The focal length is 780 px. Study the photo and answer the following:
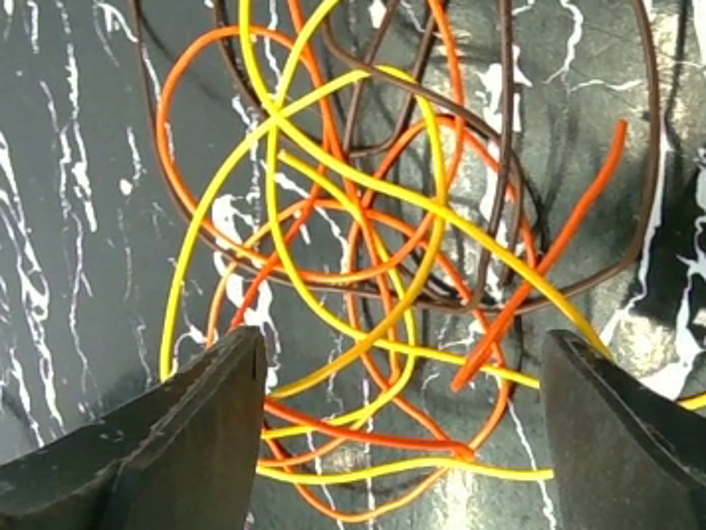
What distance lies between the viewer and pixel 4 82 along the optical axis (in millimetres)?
322

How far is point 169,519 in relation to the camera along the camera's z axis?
9.1cm

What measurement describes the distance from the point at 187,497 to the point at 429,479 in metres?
0.122

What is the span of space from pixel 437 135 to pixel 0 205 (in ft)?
0.852

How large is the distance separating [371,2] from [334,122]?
31mm

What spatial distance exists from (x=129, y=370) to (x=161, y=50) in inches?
5.39

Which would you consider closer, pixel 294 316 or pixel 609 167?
pixel 609 167

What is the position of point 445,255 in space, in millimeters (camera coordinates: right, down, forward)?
(22, -2, 181)

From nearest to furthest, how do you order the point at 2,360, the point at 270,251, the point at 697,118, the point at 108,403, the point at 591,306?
1. the point at 697,118
2. the point at 591,306
3. the point at 270,251
4. the point at 108,403
5. the point at 2,360

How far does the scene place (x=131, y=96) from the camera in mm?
259

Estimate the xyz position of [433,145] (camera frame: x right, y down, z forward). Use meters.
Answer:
(0.018, -0.026, 0.171)

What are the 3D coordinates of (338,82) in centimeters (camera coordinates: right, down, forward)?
(-0.3, -4.1, 17.4)

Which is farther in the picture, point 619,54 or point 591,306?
point 591,306

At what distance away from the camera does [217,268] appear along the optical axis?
25.4 centimetres

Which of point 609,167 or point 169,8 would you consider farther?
point 169,8

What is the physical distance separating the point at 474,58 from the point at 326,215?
6.5 centimetres

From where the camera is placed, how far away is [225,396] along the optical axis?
4.61 inches

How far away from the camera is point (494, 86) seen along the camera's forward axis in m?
0.161

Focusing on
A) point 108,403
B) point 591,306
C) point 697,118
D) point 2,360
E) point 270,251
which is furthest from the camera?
point 2,360

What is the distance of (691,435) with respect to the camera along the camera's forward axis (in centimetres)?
9.0

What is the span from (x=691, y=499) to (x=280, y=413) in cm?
16.3

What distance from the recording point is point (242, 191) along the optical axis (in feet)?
0.765

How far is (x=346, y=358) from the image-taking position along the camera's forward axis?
7.94 inches
